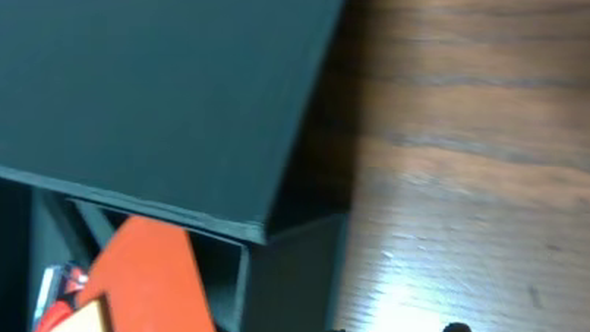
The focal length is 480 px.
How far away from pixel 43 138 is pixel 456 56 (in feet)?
0.53

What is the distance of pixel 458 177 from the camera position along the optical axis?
0.633 ft

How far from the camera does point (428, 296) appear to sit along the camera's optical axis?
7.86 inches

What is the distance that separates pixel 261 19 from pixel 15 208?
0.670 ft

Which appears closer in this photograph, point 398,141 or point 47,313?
point 398,141

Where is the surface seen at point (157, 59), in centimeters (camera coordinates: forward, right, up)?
(18.2, -5.0, 3.9)

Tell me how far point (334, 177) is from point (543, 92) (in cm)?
9.4

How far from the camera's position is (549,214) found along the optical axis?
178mm

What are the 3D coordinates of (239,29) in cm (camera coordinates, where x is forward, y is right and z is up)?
(17.5, -1.9, 4.8)

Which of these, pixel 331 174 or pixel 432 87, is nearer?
pixel 432 87

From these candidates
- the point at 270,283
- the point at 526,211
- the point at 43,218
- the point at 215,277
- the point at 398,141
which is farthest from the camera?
the point at 43,218

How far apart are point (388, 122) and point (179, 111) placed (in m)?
0.09

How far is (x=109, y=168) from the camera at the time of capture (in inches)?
6.57

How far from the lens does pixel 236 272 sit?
0.781ft

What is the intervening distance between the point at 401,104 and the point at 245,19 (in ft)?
0.24

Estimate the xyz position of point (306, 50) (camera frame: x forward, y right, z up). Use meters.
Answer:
(0.161, 0.004, 0.038)

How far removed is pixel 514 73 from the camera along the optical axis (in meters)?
0.18

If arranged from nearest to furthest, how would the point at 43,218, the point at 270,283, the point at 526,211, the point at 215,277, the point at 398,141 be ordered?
1. the point at 270,283
2. the point at 526,211
3. the point at 398,141
4. the point at 215,277
5. the point at 43,218

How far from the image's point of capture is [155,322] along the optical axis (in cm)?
20.4

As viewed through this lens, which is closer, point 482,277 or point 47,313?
point 482,277

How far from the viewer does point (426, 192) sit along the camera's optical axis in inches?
7.83

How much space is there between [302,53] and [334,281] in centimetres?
10.9

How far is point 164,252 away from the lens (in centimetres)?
21.4
